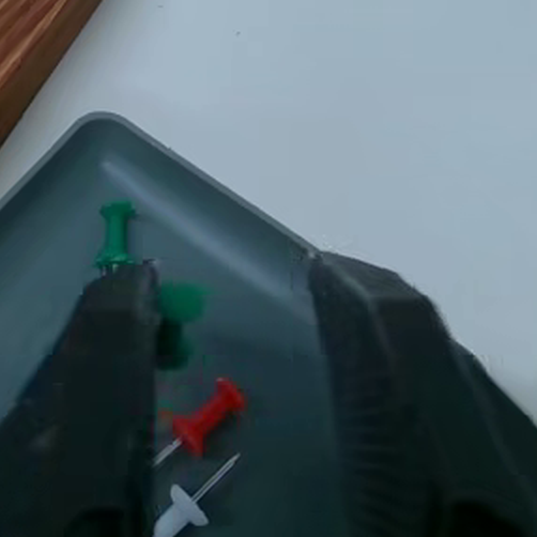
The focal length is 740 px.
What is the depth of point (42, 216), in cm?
13.9
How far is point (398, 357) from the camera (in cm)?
7.0
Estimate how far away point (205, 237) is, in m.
0.142
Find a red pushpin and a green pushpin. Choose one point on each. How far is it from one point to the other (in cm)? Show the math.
Red pushpin: at (192, 429), depth ≈ 12.4 cm
Green pushpin: at (117, 214), depth ≈ 14.1 cm
Gap in the image plane ≈ 3.8 cm
Depth gap = 14.1 - 12.4 = 1.7 cm
Straight-line distance = sqrt(gap in the image plane^2 + depth gap^2) = sqrt(3.8^2 + 1.7^2) = 4.2 cm
